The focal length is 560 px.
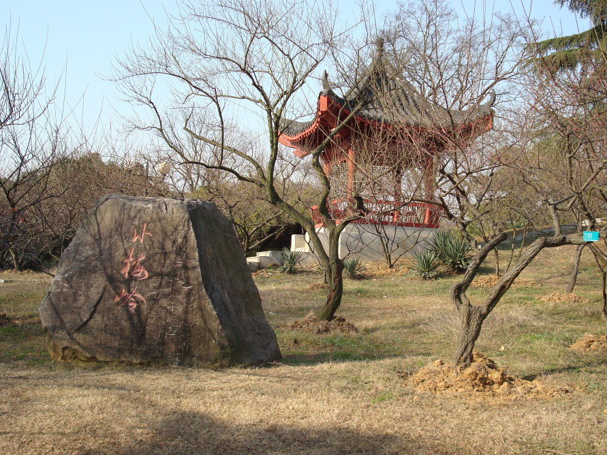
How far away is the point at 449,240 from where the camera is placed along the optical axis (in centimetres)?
1480

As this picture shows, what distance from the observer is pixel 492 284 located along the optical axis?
12.5 meters

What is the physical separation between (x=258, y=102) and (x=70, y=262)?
412 cm

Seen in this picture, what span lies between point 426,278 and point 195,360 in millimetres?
9500

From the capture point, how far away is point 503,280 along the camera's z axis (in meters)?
4.84

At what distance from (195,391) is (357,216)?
4.24 meters

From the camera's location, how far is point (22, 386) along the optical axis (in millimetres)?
4694

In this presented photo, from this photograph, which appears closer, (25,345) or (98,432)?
(98,432)

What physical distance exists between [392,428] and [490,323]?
4872 millimetres

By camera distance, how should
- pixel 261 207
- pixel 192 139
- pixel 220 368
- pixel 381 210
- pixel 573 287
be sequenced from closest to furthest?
1. pixel 220 368
2. pixel 381 210
3. pixel 573 287
4. pixel 192 139
5. pixel 261 207

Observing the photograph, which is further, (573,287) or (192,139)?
(192,139)

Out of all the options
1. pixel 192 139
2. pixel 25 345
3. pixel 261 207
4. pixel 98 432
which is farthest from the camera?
pixel 261 207

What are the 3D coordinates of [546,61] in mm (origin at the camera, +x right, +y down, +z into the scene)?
(3057, -2091, 6979)

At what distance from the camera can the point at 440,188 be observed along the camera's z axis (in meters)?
6.39

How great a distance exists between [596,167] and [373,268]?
27.8 ft

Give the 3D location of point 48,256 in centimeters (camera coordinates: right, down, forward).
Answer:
(-912, 103, 2049)

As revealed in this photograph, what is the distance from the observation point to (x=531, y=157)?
7967 mm

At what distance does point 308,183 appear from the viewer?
1553 centimetres

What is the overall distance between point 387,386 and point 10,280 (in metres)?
12.5

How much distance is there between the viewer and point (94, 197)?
14.3 m

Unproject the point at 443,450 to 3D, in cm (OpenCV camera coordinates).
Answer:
(86, 136, 345)

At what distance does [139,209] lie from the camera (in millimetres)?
5746

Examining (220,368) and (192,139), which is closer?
(220,368)
